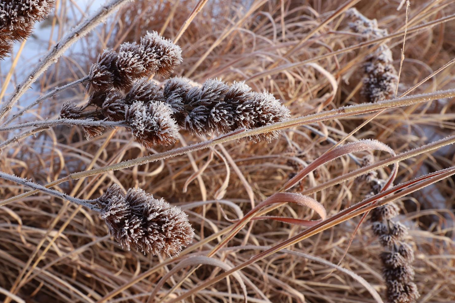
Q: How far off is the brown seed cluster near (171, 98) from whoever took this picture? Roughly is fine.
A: about 17 cm
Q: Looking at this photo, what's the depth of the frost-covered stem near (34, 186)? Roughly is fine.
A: about 16 cm
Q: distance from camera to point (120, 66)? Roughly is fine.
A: about 17 cm
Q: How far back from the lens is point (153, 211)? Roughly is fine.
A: about 16 cm
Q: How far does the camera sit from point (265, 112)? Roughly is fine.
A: about 16 cm
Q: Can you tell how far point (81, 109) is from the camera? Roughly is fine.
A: about 18 cm
